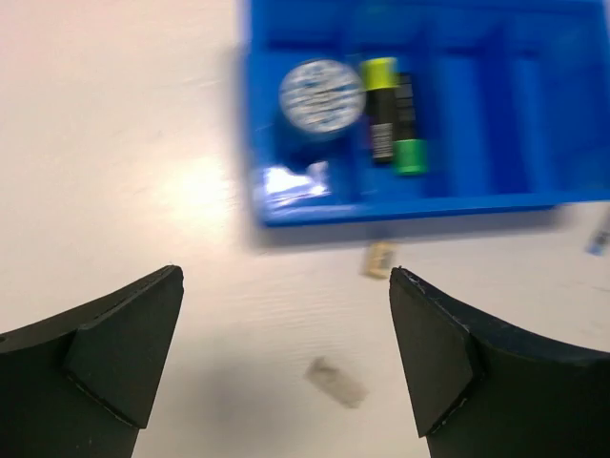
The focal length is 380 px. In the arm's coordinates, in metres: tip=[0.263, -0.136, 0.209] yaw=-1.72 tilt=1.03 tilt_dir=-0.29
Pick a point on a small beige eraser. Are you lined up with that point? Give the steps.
Small beige eraser: at (346, 390)
Spot straight below the gripper: (245, 278)
Gap right in the image ≈ 0.093 m
Gap up in the image ≈ -0.103 m
Image right, in the arm's axes = (cos(yaw), sin(yaw)) = (cos(-1.72), sin(-1.72)) = (-0.149, -0.989)
Image up, in the arm's axes = (-sin(yaw), cos(yaw)) = (0.989, -0.149)
Move = gap right × image right + gap up × image up = 0.093 × (-0.149, -0.989) + (-0.103) × (0.989, -0.149) = (-0.116, -0.077) m
New position = tip + move = (0.263, -0.136) + (-0.116, -0.077) = (0.147, -0.213) m
Distance to move = √((-0.116)² + (-0.077)²) = 0.139 m
Lined up (within 0.02 m)? 0.139 ≥ 0.02, so no
